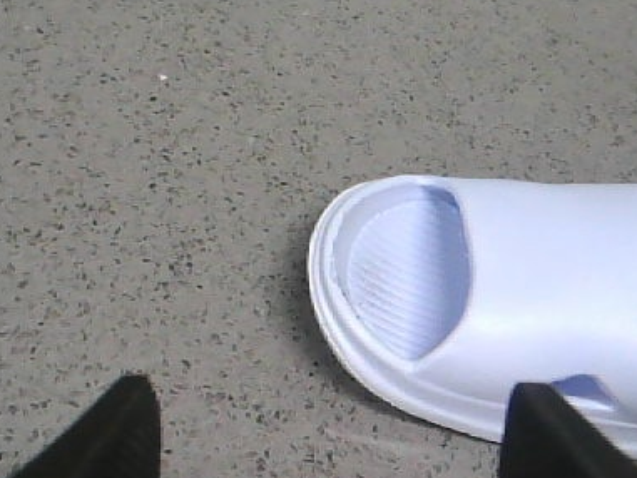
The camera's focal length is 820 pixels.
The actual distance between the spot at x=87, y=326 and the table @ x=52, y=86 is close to 101 mm.
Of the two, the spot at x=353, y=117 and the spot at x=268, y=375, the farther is the spot at x=353, y=117.
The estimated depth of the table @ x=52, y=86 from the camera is 307 mm.
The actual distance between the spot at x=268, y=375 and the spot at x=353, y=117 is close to 128 mm.
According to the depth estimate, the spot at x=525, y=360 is 252 mm from the camera.
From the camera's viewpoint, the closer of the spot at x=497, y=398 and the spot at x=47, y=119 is the spot at x=497, y=398.
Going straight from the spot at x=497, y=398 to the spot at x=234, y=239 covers 105 mm.
